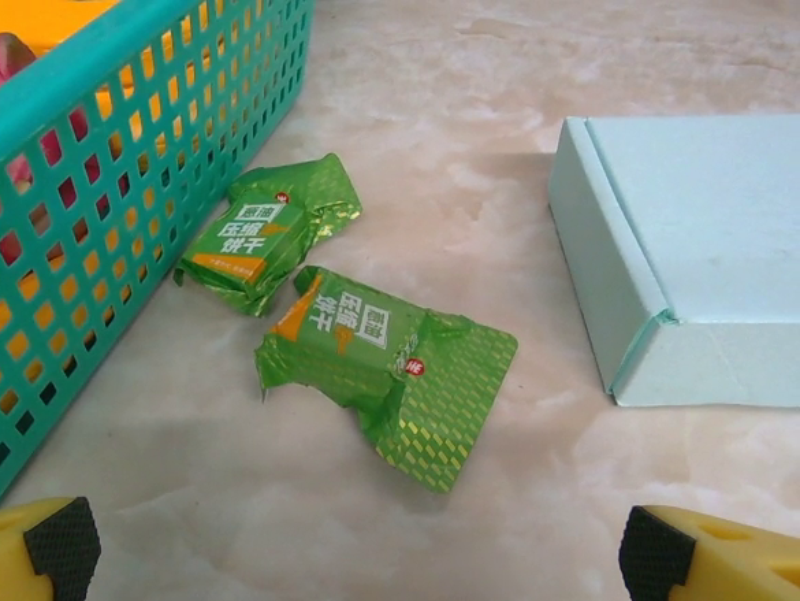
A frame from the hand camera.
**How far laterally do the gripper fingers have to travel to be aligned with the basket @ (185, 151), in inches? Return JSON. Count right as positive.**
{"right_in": -2.4}

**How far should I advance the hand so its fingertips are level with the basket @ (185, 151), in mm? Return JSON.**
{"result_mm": 127}

